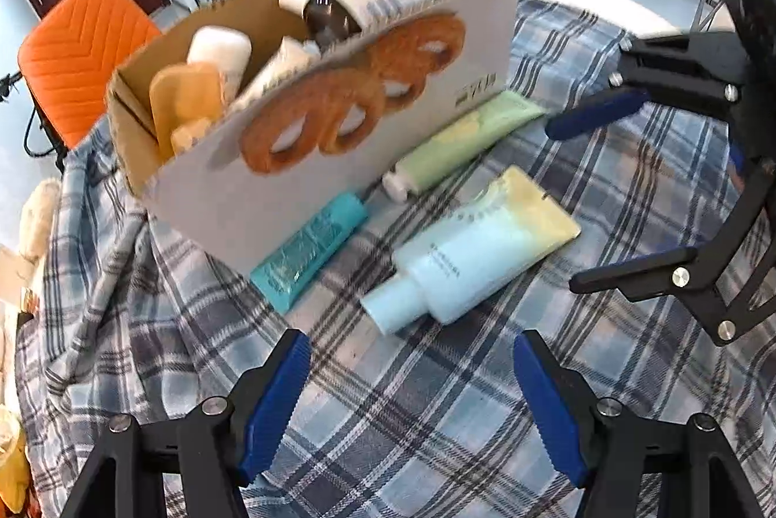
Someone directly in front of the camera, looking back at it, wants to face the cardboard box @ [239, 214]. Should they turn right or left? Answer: right
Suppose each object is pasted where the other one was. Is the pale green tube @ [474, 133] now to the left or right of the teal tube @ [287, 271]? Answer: left
